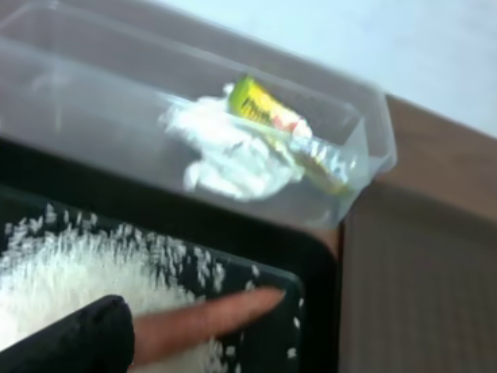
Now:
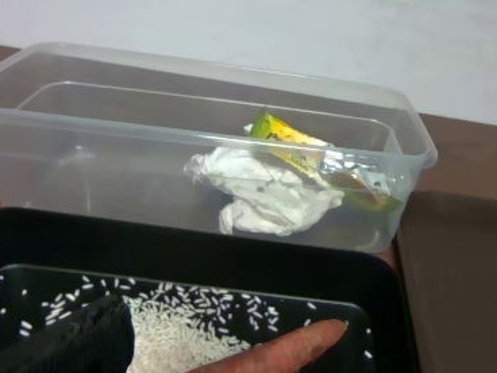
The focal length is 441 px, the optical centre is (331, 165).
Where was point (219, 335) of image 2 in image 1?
[168, 283]
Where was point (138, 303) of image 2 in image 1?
[98, 239]
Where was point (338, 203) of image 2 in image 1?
[298, 179]
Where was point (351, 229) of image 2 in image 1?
[305, 204]
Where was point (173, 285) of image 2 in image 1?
[132, 228]
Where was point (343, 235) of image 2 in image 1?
[296, 209]
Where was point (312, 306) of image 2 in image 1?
[256, 270]
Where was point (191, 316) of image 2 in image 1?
[145, 260]
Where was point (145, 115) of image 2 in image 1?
[128, 52]
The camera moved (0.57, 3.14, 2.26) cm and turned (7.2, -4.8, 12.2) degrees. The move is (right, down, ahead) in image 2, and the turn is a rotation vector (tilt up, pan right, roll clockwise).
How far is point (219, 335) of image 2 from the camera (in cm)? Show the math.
Same point in image 1: (168, 283)
Lens distortion: small
With the camera's turn undone = (168, 283) rotated by (-7.2, 4.8, -12.2) degrees = (237, 370)
Parallax in y = 370 - 335 = 35 px
Pixels from centre = 370 - 165 = 205 px
Depth = (focal length * move down - pixels from centre * move ahead) / parallax = (441 * 3.14 - 205 * 2.26) / 35 = (1384.74 - 463.3) / 35 = 921.44 / 35 = 26.3 cm
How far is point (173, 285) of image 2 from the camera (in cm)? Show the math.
Same point in image 1: (132, 228)
Lens distortion: small
With the camera's turn undone = (132, 228) rotated by (-7.2, 4.8, -12.2) degrees = (193, 320)
Parallax in y = 320 - 285 = 35 px
Pixels from centre = 320 - 165 = 155 px
Depth = (focal length * move down - pixels from centre * move ahead) / parallax = (441 * 3.14 - 155 * 2.26) / 35 = (1384.74 - 350.3) / 35 = 1034.44 / 35 = 29.6 cm
